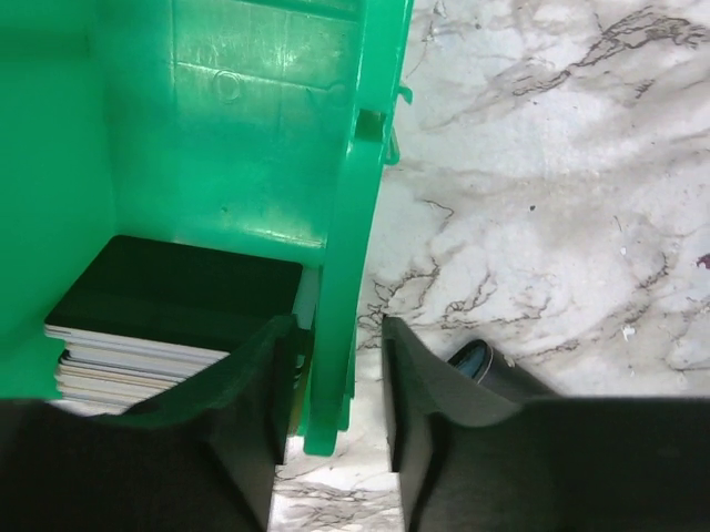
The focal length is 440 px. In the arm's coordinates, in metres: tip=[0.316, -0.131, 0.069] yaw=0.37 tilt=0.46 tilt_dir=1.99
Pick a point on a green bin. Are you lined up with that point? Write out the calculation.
Green bin: at (217, 124)
Where the gripper would land: (339, 326)
Error right in the picture ~ -0.052 m
Error up in the picture ~ 0.061 m
Picture right, in the arm's axes = (cos(yaw), sin(yaw)) = (cos(0.37), sin(0.37)) = (0.932, 0.362)
Picture up, in the arm's axes = (-sin(yaw), cos(yaw)) = (-0.362, 0.932)
Move = error right * picture right + error up * picture up = -0.052 * (0.932, 0.362) + 0.061 * (-0.362, 0.932) = (-0.071, 0.038) m
New position = tip + move = (0.316, -0.131) + (-0.071, 0.038) = (0.245, -0.093) m
Length of the move = sqrt((-0.071)**2 + 0.038**2) = 0.081 m
Lined up (within 0.02 m)? 0.081 >= 0.02, so no
